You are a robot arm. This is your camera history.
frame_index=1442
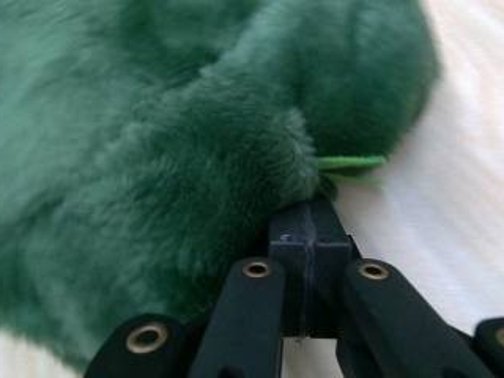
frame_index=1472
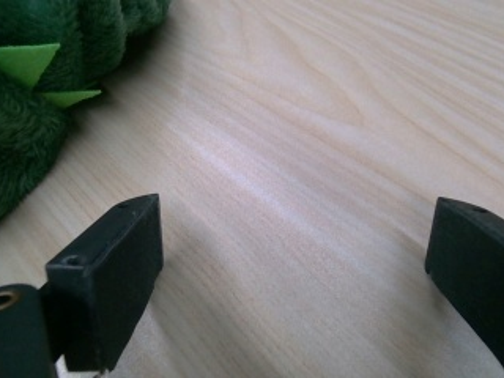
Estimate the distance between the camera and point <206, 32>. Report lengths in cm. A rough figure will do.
The depth of point <206, 32> is 16 cm.
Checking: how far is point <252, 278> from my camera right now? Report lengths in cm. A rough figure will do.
Along the camera's viewing axis, point <252, 278> is 10 cm out.
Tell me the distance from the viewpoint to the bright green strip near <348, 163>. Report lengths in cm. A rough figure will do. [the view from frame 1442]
The distance between the camera and the bright green strip near <348, 163> comes out to 9 cm.
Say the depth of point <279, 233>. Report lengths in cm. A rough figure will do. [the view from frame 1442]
Point <279, 233> has a depth from the camera of 8 cm.
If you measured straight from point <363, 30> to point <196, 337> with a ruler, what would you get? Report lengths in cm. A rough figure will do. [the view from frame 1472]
Between point <363, 30> and point <196, 337>, the distance is 14 cm.
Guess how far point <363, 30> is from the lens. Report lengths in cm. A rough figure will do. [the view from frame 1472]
The distance between the lens and point <363, 30> is 15 cm.
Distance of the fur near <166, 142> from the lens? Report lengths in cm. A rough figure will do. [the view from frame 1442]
Seen from the camera, the fur near <166, 142> lies at a depth of 8 cm.
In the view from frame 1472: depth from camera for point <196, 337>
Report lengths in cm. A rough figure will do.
The distance between the lens and point <196, 337> is 9 cm.
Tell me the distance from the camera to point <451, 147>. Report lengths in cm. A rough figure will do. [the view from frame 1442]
From where the picture was taken, point <451, 147> is about 13 cm away.
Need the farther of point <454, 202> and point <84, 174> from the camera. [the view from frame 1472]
Of point <454, 202> and point <84, 174>, the one farther from the camera is point <84, 174>.
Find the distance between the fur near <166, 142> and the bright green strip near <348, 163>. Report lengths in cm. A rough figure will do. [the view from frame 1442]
The bright green strip near <348, 163> lies at a distance from the fur near <166, 142> of about 5 cm.
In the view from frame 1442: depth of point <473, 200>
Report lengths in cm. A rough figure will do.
The image puts point <473, 200> at a depth of 12 cm.
